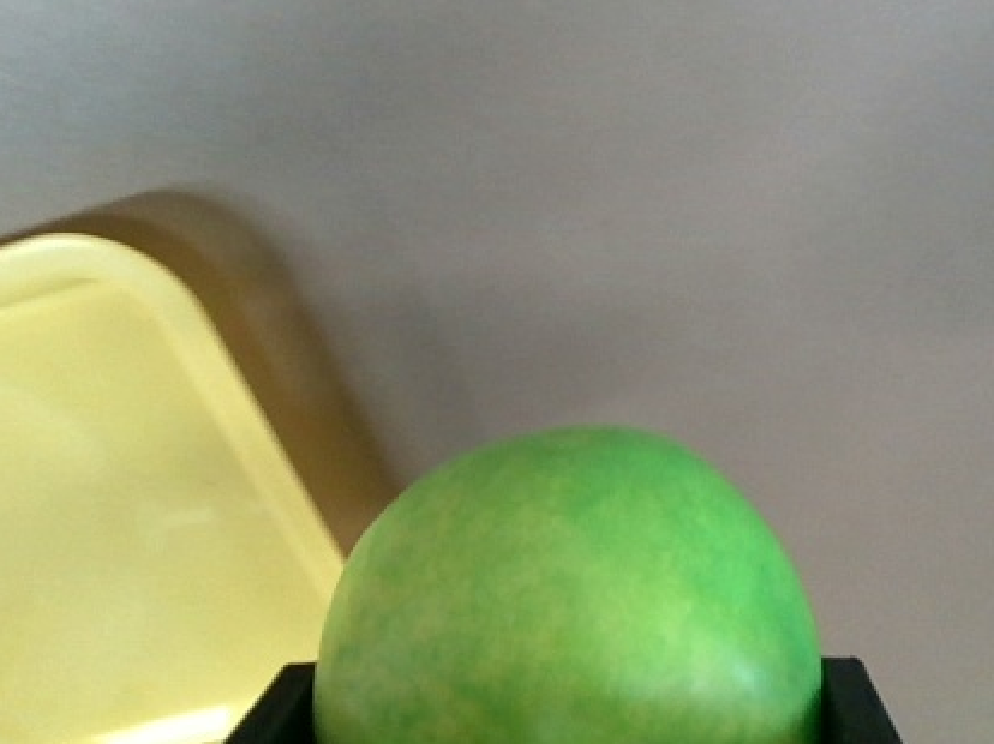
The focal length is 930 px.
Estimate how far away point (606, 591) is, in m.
0.129
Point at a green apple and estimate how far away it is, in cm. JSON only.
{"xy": [567, 680], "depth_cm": 12.4}
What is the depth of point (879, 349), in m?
0.324
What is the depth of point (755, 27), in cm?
27.2
